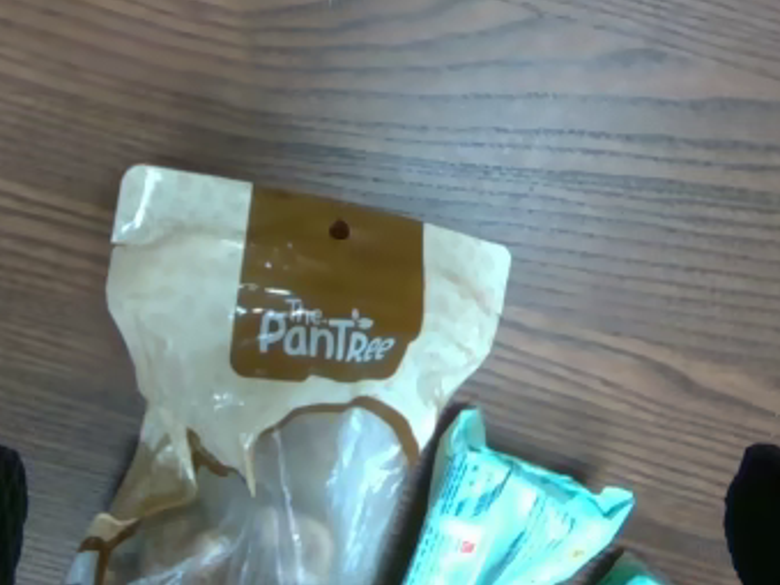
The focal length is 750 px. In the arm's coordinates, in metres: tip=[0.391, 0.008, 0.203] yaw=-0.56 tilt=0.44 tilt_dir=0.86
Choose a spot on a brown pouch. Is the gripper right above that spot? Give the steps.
Brown pouch: at (309, 316)
Spot straight below the gripper: (330, 304)
Offset right in the picture ≈ -0.007 m
Offset up in the picture ≈ -0.003 m
Picture right, in the arm's axes = (cos(yaw), sin(yaw)) = (cos(-0.56), sin(-0.56)) = (0.847, -0.531)
Picture up, in the arm's axes = (-sin(yaw), cos(yaw)) = (0.531, 0.847)
Move = offset right × picture right + offset up × picture up = -0.007 × (0.847, -0.531) + (-0.003) × (0.531, 0.847) = (-0.008, 0.001) m
New position = tip + move = (0.391, 0.008) + (-0.008, 0.001) = (0.383, 0.009) m
Distance to move = √((-0.008)² + 0.001²) = 0.008 m
Lined up (within 0.02 m)? 0.008 < 0.02, so yes
